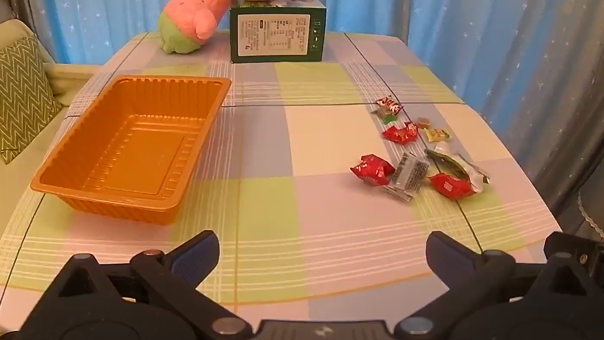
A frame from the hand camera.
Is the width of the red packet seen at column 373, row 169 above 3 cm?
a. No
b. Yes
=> b
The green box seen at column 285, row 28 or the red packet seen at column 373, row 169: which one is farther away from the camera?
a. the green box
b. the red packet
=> a
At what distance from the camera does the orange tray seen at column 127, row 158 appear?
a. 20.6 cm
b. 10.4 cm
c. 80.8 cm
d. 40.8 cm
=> d
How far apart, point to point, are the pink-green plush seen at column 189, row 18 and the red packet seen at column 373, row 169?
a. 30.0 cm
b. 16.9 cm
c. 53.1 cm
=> c
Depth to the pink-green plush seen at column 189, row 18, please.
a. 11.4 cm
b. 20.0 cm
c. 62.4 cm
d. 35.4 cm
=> c
